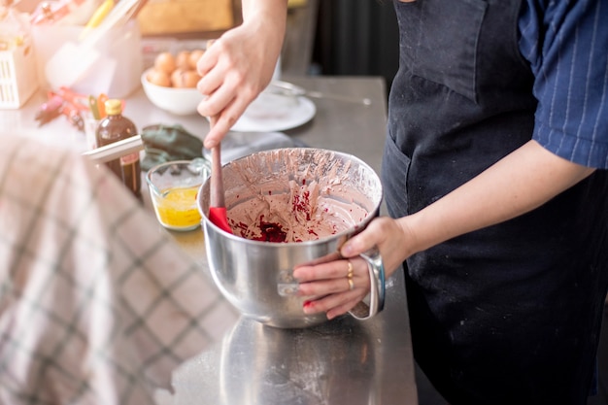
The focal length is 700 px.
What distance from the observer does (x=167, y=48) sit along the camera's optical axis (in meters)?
2.04

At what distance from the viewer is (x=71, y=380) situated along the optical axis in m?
0.64

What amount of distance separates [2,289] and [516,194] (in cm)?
64

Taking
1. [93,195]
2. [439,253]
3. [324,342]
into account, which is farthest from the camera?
[439,253]

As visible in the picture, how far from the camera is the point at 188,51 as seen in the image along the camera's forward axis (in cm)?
195

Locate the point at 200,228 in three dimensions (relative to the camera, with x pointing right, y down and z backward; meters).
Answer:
(-0.20, 0.05, -1.32)

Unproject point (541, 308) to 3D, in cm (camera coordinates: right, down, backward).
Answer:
(40, 18, -119)

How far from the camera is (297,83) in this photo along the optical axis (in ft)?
6.69

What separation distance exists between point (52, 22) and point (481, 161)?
3.93 feet

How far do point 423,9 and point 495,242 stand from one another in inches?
15.5

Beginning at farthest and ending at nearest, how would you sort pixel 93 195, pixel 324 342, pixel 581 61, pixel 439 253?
pixel 439 253 > pixel 324 342 > pixel 581 61 > pixel 93 195

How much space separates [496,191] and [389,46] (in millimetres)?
2532

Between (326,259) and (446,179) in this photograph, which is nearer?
(326,259)

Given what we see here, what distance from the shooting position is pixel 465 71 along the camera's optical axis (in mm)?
1051

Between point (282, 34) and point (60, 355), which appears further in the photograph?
point (282, 34)

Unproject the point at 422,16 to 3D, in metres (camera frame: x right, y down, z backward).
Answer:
(0.19, -0.29, -1.09)

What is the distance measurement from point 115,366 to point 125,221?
0.13 m

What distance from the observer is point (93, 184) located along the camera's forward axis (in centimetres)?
63

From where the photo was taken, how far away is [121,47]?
1.80 meters

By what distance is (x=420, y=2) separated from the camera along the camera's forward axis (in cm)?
109

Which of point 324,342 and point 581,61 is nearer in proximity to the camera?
point 581,61

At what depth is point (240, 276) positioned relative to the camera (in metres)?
0.93

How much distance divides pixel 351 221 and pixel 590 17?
18.2 inches
